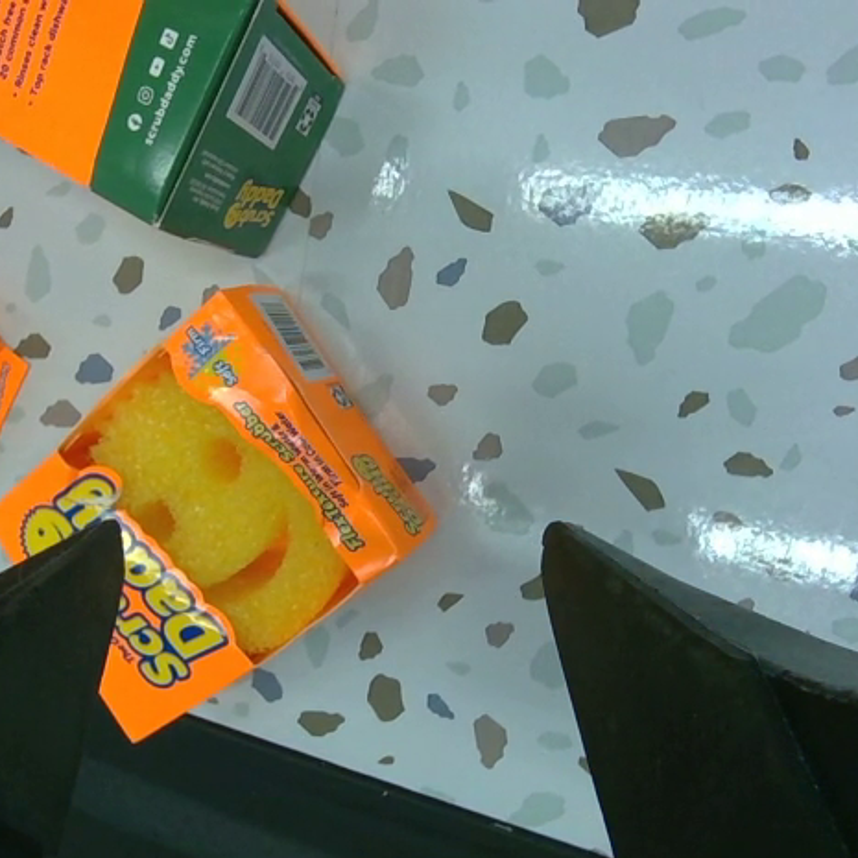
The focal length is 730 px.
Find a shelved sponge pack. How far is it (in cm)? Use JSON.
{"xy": [259, 499], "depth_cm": 23.6}
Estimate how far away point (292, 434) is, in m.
0.222
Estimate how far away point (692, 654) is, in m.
0.086
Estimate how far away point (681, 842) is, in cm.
8.9
